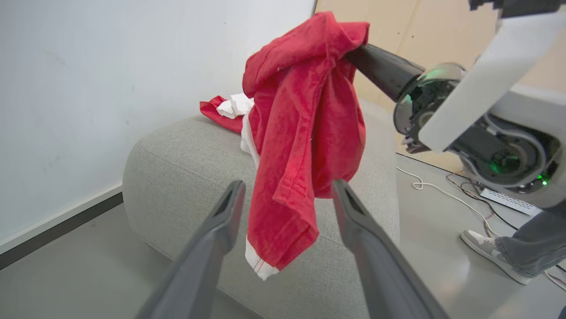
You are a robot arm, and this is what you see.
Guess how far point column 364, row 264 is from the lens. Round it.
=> Roughly 3 in.
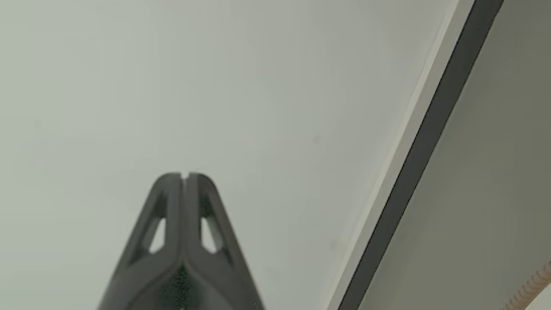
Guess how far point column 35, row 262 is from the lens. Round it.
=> Roughly 30 in.
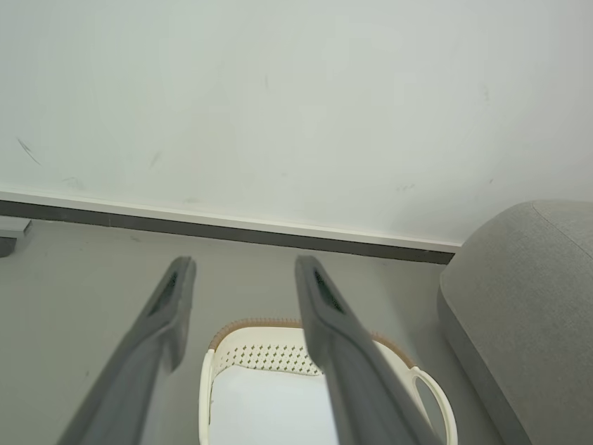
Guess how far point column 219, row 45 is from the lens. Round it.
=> Roughly 24 in.
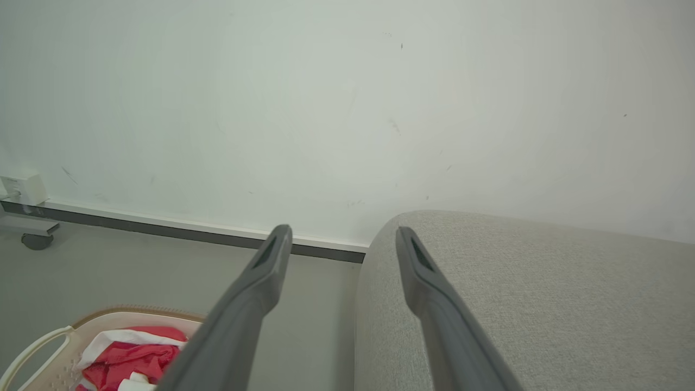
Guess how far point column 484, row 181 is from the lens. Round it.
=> Roughly 27 in.
